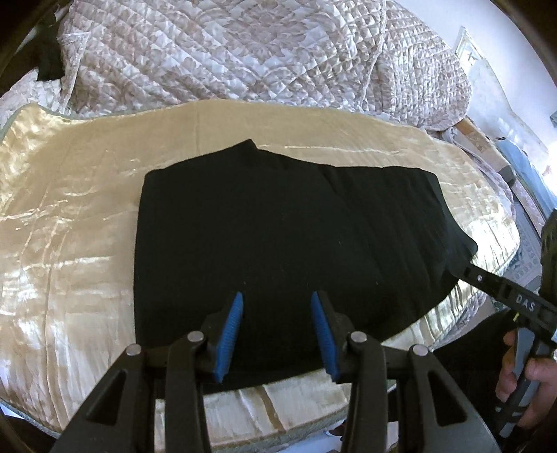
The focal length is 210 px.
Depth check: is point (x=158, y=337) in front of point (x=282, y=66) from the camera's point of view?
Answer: Yes.
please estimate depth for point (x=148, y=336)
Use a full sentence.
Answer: The image puts point (x=148, y=336) at a depth of 11.0 centimetres.
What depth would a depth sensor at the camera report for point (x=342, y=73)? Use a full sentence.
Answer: Point (x=342, y=73) lies at roughly 43.8 centimetres from the camera.
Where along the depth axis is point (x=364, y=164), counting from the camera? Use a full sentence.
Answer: The camera is separated from point (x=364, y=164) by 29.9 centimetres.
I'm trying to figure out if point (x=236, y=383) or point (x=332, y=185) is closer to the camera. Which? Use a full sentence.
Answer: Out of point (x=236, y=383) and point (x=332, y=185), closest to the camera is point (x=236, y=383).
